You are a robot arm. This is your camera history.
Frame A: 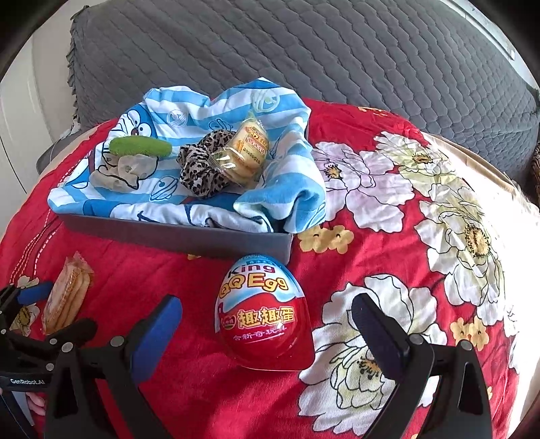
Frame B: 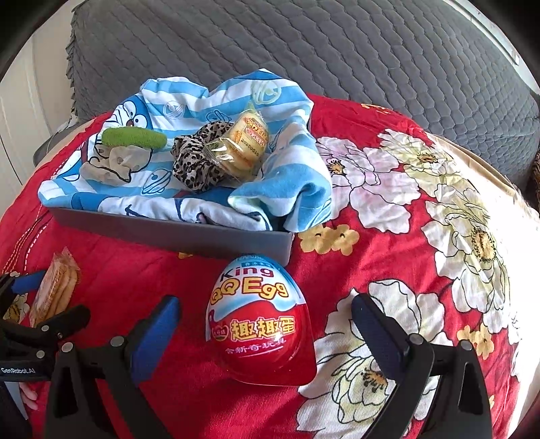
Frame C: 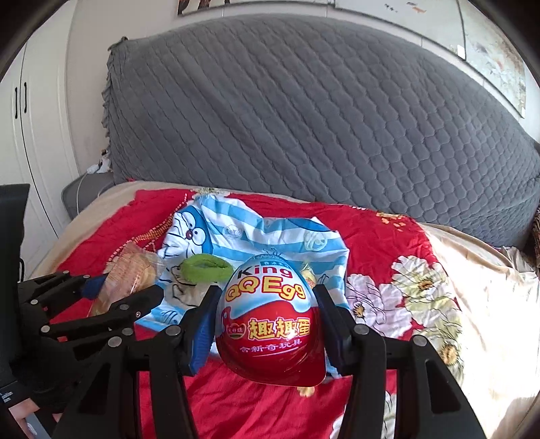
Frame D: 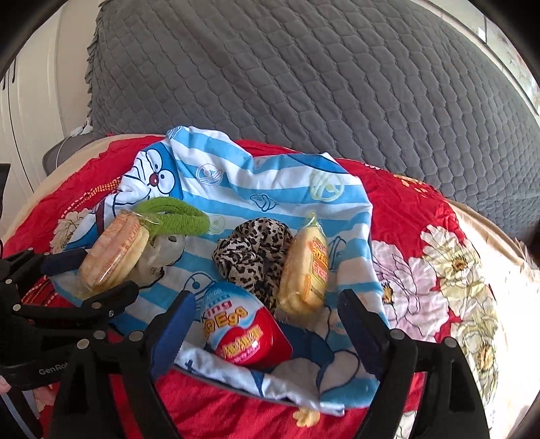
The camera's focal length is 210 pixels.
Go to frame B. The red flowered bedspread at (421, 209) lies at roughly 15.5 cm from the camera.
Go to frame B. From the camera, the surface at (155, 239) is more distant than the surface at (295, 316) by 4.9 cm.
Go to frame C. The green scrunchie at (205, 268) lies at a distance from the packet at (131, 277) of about 14.2 cm.
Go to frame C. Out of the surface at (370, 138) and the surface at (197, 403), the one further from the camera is the surface at (370, 138).
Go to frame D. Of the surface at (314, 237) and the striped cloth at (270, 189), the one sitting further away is the striped cloth at (270, 189).
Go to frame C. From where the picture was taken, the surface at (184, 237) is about 36.0 cm away.
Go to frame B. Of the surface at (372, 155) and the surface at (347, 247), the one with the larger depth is the surface at (372, 155).
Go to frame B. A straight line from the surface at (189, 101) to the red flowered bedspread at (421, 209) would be 31.9 cm long.
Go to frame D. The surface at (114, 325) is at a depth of 11.7 cm.
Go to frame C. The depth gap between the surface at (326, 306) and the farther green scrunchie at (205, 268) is 18.7 cm.
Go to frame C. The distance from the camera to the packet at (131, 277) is 13.8 cm.
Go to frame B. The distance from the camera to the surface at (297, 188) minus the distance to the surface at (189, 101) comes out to -14.9 cm.
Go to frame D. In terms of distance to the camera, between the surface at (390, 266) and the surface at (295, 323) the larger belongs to the surface at (390, 266).
